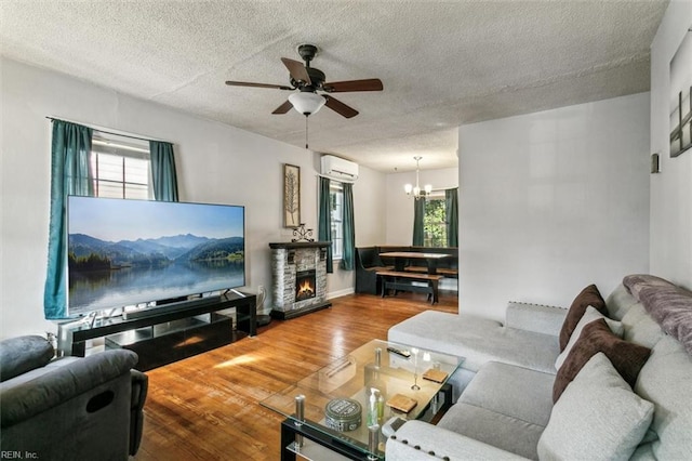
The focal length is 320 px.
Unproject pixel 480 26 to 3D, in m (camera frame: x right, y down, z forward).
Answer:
(0.93, -1.41, 2.20)

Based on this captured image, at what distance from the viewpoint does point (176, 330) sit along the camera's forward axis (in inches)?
131

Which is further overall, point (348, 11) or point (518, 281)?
point (518, 281)

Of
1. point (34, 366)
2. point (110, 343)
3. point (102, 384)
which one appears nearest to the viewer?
point (102, 384)

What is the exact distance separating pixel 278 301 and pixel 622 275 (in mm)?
4244

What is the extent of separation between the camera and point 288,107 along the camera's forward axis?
9.27 feet

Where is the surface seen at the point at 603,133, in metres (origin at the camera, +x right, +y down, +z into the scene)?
(2.82, -1.06, 3.47)

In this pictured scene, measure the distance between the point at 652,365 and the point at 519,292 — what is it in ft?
10.00

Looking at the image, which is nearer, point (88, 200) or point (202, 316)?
point (88, 200)

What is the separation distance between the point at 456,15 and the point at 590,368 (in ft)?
6.99

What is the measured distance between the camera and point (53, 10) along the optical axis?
80.0 inches

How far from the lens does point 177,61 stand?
104 inches

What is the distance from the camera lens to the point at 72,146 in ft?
9.62

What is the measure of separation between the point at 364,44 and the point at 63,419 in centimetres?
275

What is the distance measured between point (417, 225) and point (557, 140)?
4002mm

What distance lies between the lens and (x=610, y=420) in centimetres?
93

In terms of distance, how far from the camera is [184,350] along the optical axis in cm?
331

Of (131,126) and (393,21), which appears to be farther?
(131,126)

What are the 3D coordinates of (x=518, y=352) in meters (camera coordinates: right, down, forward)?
(1.22, 0.86, 2.25)

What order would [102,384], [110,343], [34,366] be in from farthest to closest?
[110,343] → [34,366] → [102,384]

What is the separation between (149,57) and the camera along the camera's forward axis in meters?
2.61

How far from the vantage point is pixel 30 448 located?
117 centimetres

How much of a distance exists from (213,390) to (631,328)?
112 inches
